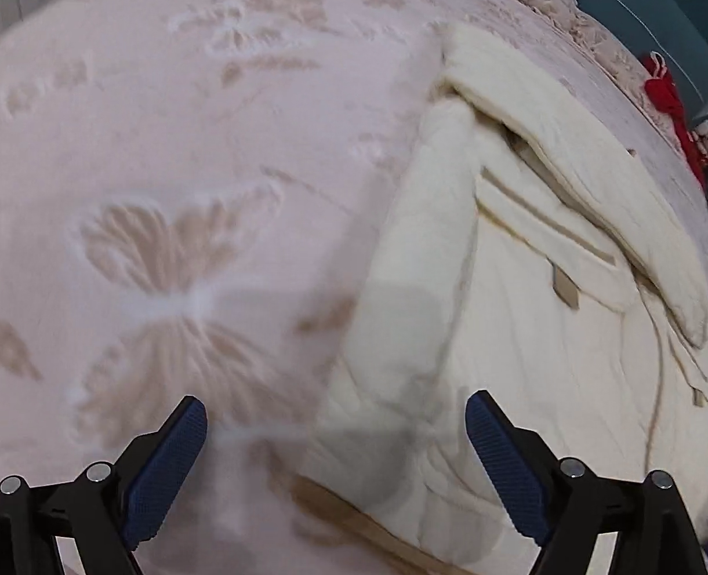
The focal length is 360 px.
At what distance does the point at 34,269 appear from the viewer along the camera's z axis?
107 millimetres

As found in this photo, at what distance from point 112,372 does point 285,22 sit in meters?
0.307

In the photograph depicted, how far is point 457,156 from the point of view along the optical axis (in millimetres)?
199

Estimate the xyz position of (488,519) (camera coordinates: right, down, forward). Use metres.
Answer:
(0.055, 0.092, 0.114)

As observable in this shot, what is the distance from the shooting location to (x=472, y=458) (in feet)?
0.399

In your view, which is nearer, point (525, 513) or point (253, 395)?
point (525, 513)

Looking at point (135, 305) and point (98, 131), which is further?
point (98, 131)

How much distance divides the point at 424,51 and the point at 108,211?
339mm

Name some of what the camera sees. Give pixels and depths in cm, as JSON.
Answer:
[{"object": "cream quilted garment", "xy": [526, 314], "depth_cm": 16.2}, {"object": "pink bedspread", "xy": [149, 163], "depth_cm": 15.0}]

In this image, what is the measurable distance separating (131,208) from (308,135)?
0.356 feet

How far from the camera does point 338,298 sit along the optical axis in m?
0.159

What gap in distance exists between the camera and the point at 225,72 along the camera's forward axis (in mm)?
198

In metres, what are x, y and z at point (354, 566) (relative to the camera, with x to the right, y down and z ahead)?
(0.002, 0.111, 0.111)

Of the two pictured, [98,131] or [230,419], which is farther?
[98,131]

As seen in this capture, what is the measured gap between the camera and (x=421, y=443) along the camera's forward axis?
0.394 feet

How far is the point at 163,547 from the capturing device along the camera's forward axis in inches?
3.51

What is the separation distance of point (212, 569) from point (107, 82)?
0.878 feet

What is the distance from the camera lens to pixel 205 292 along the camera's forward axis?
136 mm
